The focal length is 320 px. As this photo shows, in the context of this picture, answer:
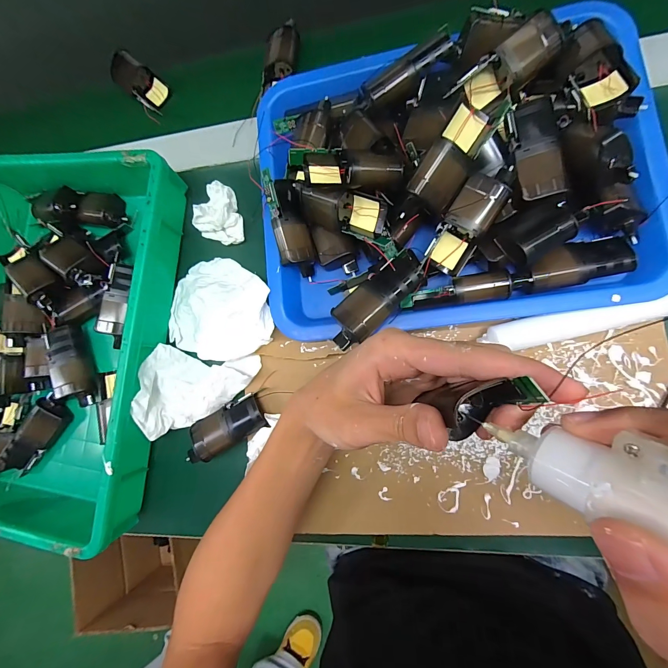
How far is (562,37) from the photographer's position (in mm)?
245

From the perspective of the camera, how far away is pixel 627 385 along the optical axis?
265 millimetres

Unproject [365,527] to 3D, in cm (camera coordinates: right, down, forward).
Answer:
(2.9, 17.6, 29.4)

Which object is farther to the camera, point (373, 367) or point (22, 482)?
point (22, 482)

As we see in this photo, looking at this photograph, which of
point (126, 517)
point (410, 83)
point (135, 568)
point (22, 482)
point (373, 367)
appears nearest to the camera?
point (373, 367)

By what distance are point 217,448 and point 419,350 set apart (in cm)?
24.0

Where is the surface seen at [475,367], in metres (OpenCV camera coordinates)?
(0.064, 0.015, 0.145)

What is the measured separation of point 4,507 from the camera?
319 mm

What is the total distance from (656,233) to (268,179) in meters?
0.315

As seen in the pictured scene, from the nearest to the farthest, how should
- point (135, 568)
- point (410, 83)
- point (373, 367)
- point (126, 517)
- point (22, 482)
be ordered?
point (373, 367)
point (410, 83)
point (126, 517)
point (22, 482)
point (135, 568)

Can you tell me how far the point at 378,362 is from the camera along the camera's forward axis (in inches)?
6.84

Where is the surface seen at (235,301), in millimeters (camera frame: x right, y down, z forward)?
(-95, -31, 308)

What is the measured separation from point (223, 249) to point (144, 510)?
285 millimetres

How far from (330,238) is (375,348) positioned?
16.8 cm

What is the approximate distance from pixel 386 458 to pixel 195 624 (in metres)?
0.199

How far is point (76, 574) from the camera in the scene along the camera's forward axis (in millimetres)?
854

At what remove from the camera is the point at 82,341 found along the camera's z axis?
1.177ft

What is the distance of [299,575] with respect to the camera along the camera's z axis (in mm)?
1059

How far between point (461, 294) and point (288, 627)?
1.198 metres

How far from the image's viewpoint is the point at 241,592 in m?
0.263

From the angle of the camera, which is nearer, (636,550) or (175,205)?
(636,550)

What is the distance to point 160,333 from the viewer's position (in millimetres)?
335

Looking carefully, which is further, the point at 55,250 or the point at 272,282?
the point at 55,250
